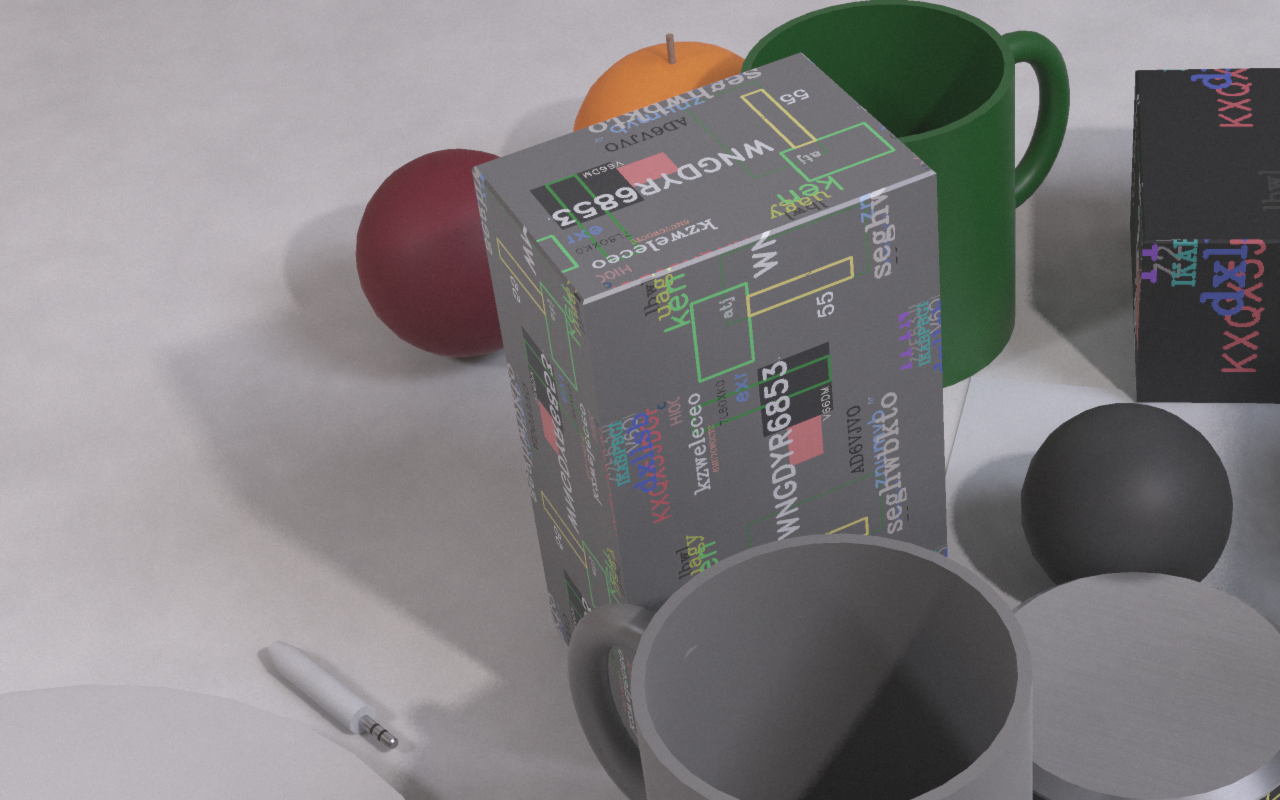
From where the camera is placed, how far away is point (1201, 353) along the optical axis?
2.291 ft

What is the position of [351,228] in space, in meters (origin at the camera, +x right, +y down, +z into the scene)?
(-0.103, -0.061, 0.833)

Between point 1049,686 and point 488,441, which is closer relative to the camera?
point 1049,686

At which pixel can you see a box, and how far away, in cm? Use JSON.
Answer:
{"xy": [718, 336], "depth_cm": 54.3}

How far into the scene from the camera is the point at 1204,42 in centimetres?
86.9

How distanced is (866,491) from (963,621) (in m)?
0.075

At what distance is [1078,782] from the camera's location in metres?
0.557

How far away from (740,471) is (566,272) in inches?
2.94

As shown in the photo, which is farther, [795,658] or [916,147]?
[916,147]

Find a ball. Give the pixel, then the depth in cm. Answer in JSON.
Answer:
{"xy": [430, 256], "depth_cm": 72.3}

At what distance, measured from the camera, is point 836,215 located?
0.538 meters

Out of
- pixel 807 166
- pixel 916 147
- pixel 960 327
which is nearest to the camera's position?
pixel 807 166

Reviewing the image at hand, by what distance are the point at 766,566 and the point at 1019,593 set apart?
0.484ft

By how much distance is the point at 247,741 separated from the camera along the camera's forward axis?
624 mm

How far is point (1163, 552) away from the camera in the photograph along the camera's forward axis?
612mm

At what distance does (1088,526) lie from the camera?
2.016 ft

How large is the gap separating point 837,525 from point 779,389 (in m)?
0.052

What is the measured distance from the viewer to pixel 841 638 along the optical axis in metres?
0.550

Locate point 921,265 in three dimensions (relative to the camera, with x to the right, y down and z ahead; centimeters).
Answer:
(6.7, -3.2, 55.9)
